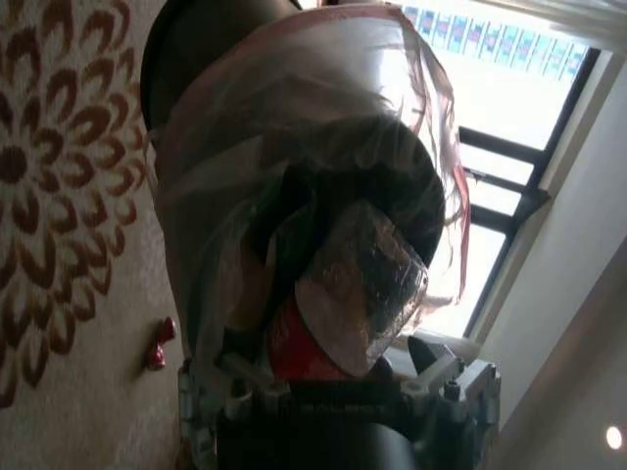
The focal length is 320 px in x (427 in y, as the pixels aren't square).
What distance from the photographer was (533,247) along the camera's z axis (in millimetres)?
2997

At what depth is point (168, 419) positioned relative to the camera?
1069 mm

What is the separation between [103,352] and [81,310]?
0.388 ft

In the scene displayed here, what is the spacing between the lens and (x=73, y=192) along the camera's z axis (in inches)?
21.27

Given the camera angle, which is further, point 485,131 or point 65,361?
point 485,131

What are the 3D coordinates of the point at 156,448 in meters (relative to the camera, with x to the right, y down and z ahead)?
(-0.518, 0.516, 1.027)

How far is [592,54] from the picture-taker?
261.2 cm

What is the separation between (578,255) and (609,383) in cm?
69.0

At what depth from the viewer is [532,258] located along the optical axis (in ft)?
9.765

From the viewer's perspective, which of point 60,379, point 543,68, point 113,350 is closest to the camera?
point 60,379

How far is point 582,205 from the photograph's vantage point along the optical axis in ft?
8.080

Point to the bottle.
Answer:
(348, 295)

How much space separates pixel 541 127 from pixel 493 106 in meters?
0.474

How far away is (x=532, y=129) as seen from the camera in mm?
2939

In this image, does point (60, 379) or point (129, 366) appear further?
point (129, 366)

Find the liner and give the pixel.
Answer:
[294,117]

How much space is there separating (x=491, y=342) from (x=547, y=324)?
0.882m

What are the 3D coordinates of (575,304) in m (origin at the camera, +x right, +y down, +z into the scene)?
(1.900, 0.366, 2.299)

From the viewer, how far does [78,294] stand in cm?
59.0
